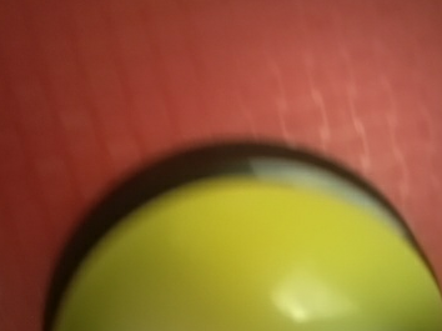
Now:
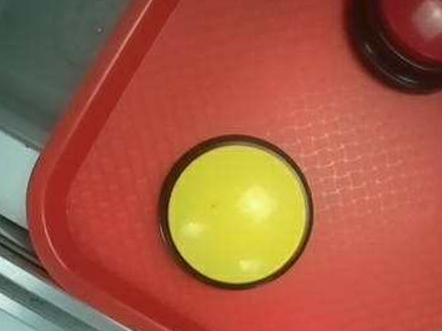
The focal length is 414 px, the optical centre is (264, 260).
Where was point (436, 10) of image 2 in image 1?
out of view
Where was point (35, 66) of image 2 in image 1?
out of view
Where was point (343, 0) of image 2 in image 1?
out of view
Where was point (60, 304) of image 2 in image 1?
out of view
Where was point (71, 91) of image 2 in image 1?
out of view
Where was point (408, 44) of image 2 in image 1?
out of view
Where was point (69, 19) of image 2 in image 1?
out of view
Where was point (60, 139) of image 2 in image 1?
out of view
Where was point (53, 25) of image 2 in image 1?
out of view
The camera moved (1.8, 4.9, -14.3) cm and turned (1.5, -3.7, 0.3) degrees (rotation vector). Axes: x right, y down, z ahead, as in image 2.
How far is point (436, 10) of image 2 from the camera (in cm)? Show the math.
In image 1: out of view, so can't triangulate
Estimated depth ≈ 20.3 cm
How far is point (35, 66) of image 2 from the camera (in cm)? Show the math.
In image 1: out of view, so can't triangulate
Estimated depth ≈ 22.3 cm
